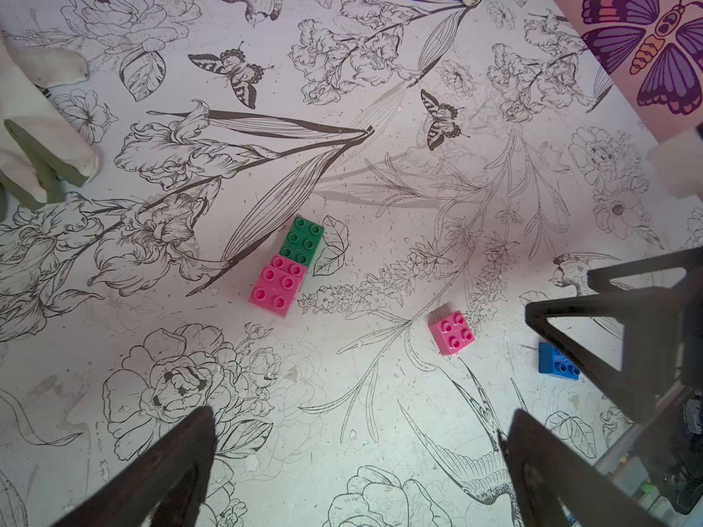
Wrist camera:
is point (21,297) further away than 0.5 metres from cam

Nope.

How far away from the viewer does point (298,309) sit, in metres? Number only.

0.293

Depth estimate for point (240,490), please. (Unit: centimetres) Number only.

24.7

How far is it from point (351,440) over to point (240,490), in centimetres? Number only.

9.6

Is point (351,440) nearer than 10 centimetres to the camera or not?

Nope.

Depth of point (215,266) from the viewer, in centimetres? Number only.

29.1

